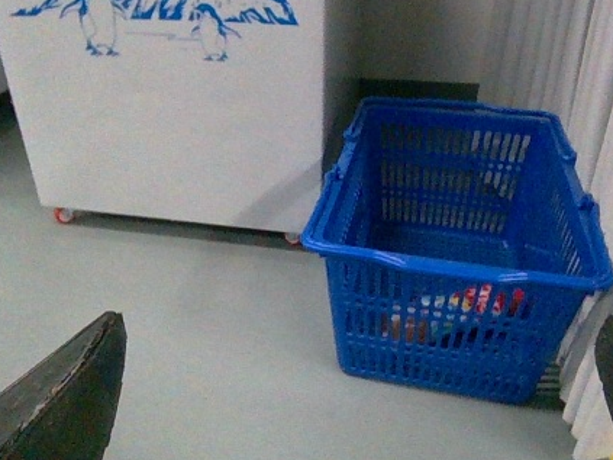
I'd like the distance from the camera to point (534, 2).
(A) 902.6 centimetres
(B) 201.9 centimetres
(C) 95.5 centimetres
(D) 426.9 centimetres
C
does point (515, 77) exceed 50 centimetres in distance from the camera
(A) No
(B) Yes
B
Depth reading at point (432, 237)?
(A) 67.9 centimetres
(B) 104.6 centimetres
(C) 161.1 centimetres
(D) 248.3 centimetres
B
how far away is point (155, 21) from the camera in this shot
(A) 136.8 centimetres
(B) 80.6 centimetres
B
Quick one: point (448, 369) nearer the lens than point (486, 250)?
(A) Yes
(B) No
A
In this picture, how far from the camera is point (302, 185)?
(A) 156.5 centimetres
(B) 54.7 centimetres
(C) 32.4 centimetres
(D) 92.5 centimetres
D
What's the 3D distance point (534, 2) to point (448, 369)?
(A) 63.2 centimetres
(B) 34.1 centimetres
(C) 18.4 centimetres
A
